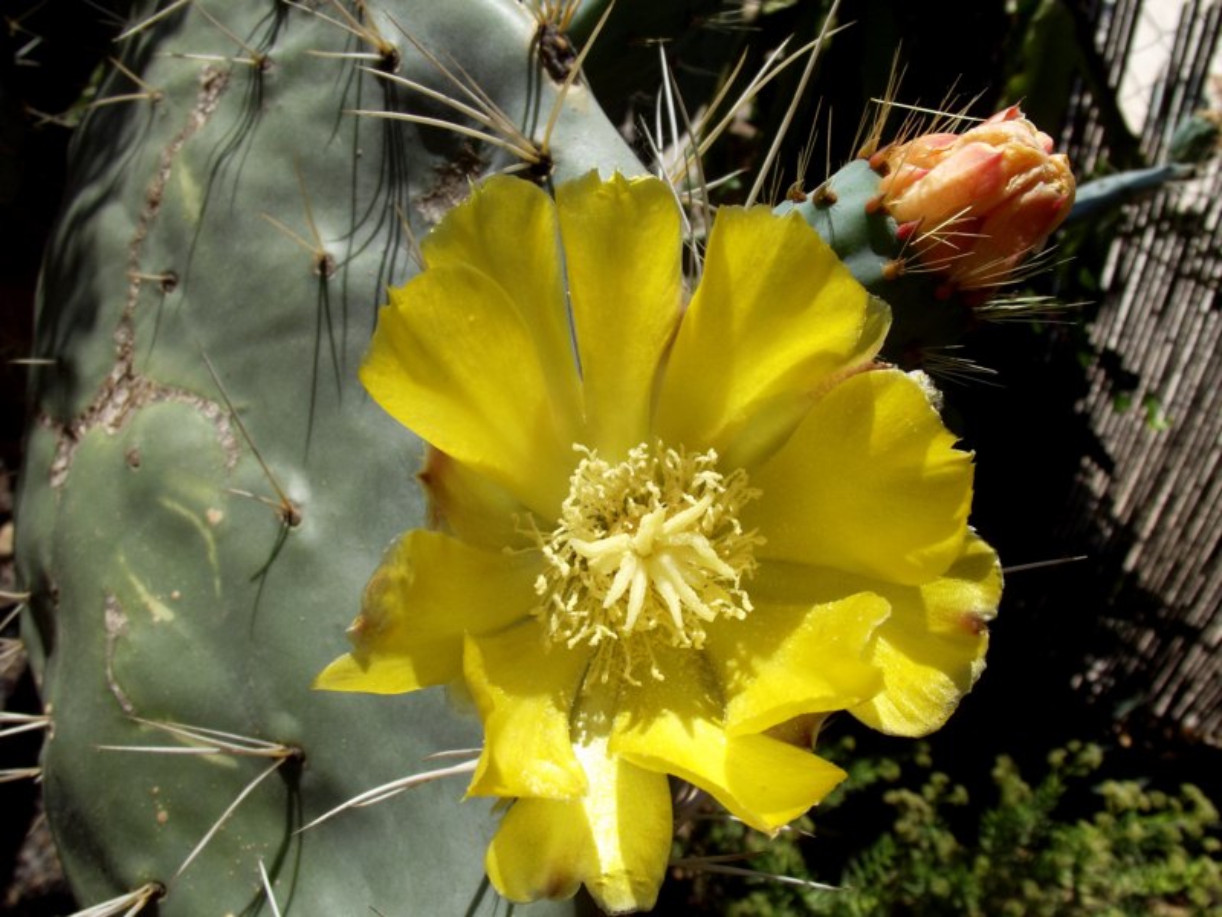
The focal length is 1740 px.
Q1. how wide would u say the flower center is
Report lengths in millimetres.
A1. 28 millimetres.

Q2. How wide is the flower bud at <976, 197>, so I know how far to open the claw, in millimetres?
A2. 23 millimetres.

